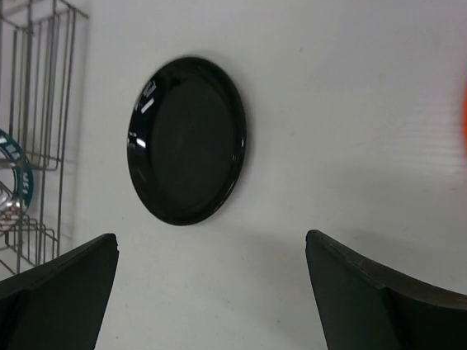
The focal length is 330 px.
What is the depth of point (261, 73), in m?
0.256
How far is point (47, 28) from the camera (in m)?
0.491
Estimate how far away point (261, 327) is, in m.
0.262
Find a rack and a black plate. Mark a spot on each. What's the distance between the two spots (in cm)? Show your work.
Rack: at (33, 32), depth ≈ 52.4 cm
Black plate: at (186, 134), depth ≈ 30.3 cm
Offset across the image ≈ 34.5 cm
Depth offset = 52.4 − 30.3 = 22.1 cm
Total distance = √(offset across the image² + depth offset²) = √(34.5² + 22.1²) = 41.0 cm
